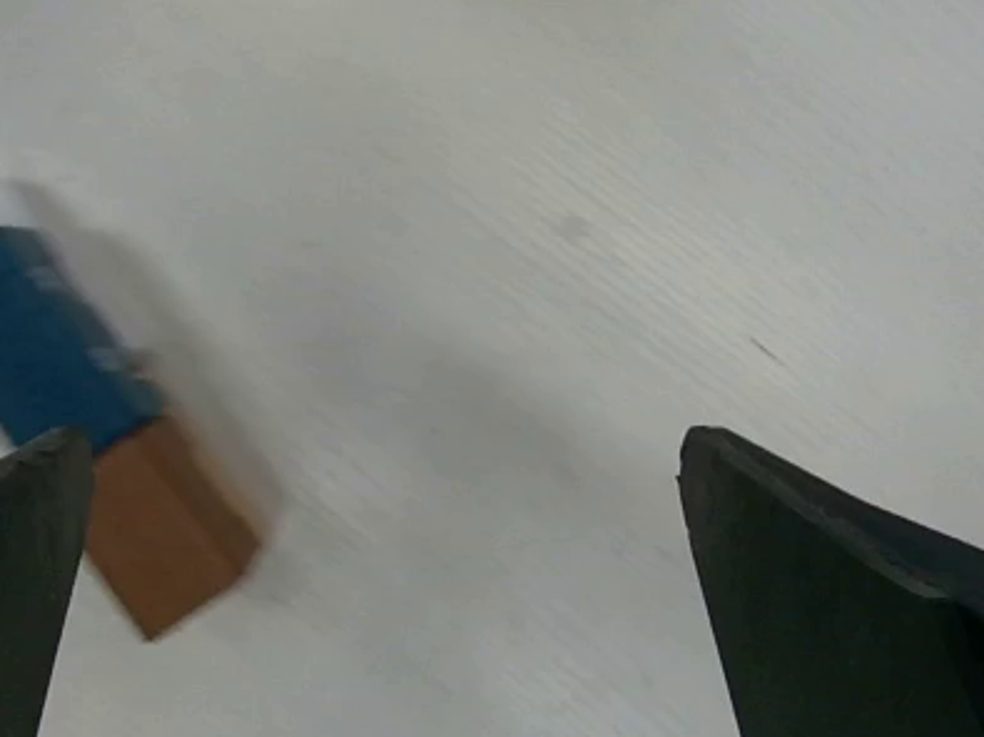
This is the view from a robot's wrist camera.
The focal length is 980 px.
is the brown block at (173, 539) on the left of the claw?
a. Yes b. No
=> a. Yes
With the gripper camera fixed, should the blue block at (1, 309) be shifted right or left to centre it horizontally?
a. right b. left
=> a. right
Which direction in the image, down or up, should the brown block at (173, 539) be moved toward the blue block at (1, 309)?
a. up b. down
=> a. up
